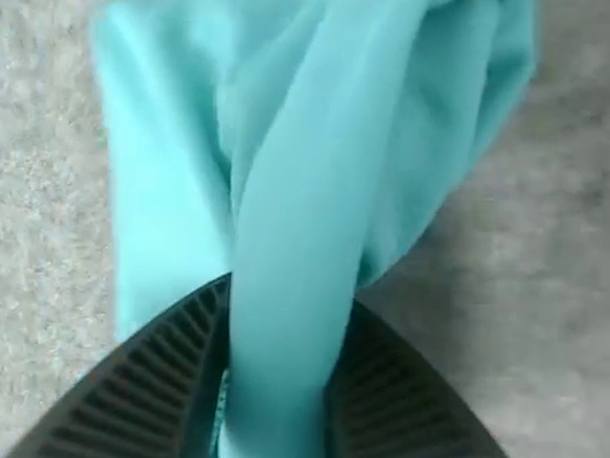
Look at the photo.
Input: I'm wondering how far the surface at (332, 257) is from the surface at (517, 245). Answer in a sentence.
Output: From the surface at (517, 245) to the surface at (332, 257) it is 92 mm.
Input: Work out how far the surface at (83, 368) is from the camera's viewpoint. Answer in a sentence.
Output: The distance between the lens and the surface at (83, 368) is 235 mm.
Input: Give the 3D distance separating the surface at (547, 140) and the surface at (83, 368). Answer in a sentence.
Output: The distance separating the surface at (547, 140) and the surface at (83, 368) is roughly 183 mm.
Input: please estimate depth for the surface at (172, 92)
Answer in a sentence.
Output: From the viewpoint of this photo, the surface at (172, 92) is 168 mm away.
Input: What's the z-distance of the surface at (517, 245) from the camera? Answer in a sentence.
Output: Measured from the camera, the surface at (517, 245) is 180 mm away.
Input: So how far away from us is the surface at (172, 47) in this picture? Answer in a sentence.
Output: Measured from the camera, the surface at (172, 47) is 167 mm away.
